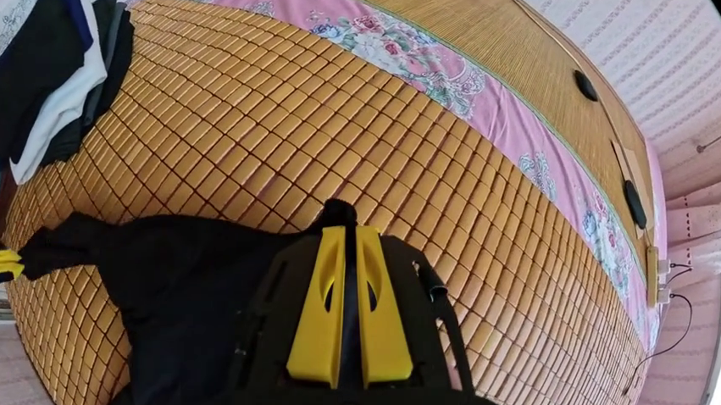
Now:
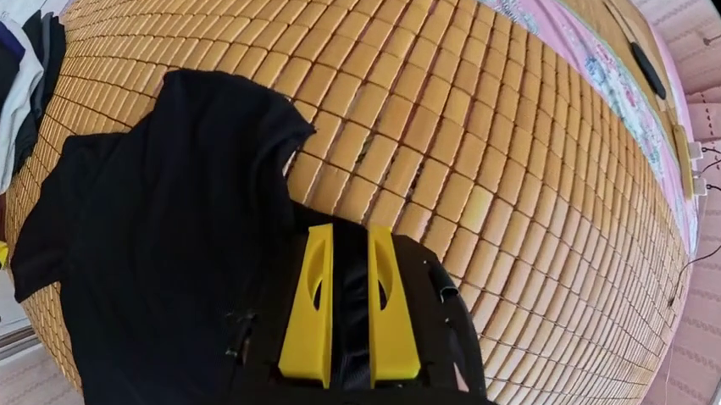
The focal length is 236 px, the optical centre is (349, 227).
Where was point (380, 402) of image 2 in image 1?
on the gripper
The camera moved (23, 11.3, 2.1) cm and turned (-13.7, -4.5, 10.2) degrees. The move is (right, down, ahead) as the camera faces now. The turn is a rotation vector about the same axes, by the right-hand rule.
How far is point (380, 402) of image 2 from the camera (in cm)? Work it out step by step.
Match in image 1: it moves with the camera, so can't triangulate
Depth by eye ≈ 4.6 cm
